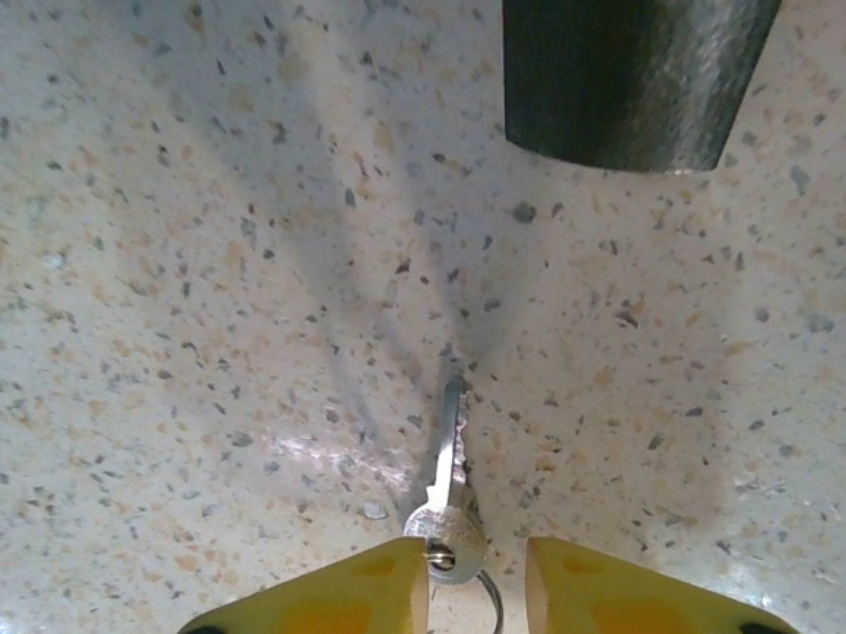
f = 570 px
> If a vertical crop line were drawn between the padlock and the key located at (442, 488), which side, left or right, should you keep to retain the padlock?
right
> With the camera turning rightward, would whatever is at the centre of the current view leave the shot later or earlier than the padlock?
earlier
